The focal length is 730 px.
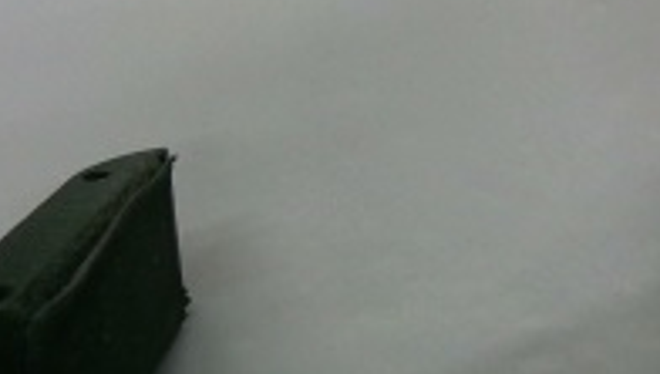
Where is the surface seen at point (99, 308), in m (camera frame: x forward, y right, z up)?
(0.074, -0.022, -0.011)

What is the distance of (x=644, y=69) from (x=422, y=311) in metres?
0.055

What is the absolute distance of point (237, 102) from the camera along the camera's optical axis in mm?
122

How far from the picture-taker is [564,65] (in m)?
0.118

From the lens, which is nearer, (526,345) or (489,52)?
(526,345)

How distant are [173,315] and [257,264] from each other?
1.4 centimetres

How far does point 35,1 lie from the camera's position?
0.445 ft

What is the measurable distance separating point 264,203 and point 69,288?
0.047 meters

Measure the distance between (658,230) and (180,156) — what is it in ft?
0.243

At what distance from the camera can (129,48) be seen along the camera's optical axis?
0.422ft

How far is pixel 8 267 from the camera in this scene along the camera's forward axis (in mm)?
68

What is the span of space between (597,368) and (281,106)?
0.062 metres

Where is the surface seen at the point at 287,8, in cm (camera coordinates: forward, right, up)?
(12.9, -0.7, 3.2)

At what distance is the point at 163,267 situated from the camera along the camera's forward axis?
87 millimetres

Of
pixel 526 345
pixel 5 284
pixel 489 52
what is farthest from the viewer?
pixel 489 52

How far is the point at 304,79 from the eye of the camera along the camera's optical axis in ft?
0.401

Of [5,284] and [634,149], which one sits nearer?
[5,284]

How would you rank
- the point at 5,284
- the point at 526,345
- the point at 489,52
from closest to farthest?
the point at 5,284
the point at 526,345
the point at 489,52

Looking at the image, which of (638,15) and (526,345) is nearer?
(526,345)

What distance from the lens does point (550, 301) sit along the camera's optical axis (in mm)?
102

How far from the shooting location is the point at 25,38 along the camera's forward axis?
0.132 meters

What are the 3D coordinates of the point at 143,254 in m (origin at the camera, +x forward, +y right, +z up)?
(0.082, -0.020, -0.007)
